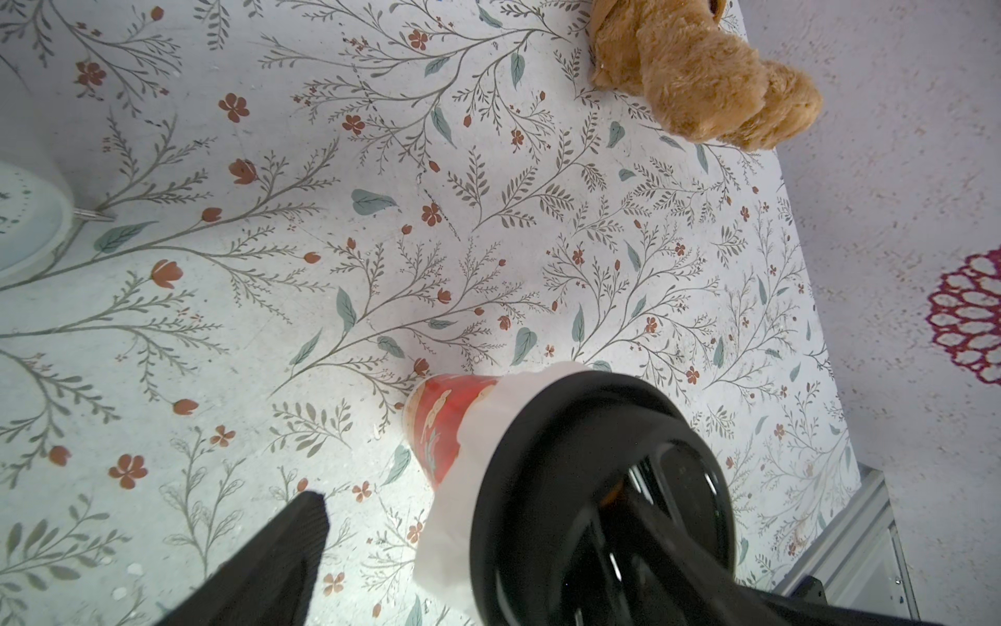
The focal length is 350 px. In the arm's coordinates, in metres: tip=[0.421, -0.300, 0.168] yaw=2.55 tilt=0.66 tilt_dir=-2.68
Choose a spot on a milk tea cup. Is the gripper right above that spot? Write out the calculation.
Milk tea cup: pixel (439, 429)
Going straight down, the gripper lands at: (476, 508)
Error right in the picture ≈ 0.013 m (measured in the arm's xy plane; from this camera angle, the point appears left of the landing spot)
Error up in the picture ≈ 0.000 m
Picture right, in the arm's axes = (cos(yaw), sin(yaw)) = (cos(2.55), sin(2.55)) = (-0.830, 0.558)
Picture up, in the arm's axes = (-sin(yaw), cos(yaw)) = (-0.558, -0.830)
Move = error right × picture right + error up × picture up = 0.013 × (-0.830, 0.558) + 0.000 × (-0.558, -0.830) = (-0.011, 0.007) m
Goal = tip + move = (0.421, -0.300) + (-0.011, 0.007) = (0.410, -0.293) m
Length of the move = √((-0.011)² + 0.007²) = 0.013 m
Lined up (within 0.02 m)? 0.013 < 0.02, so yes
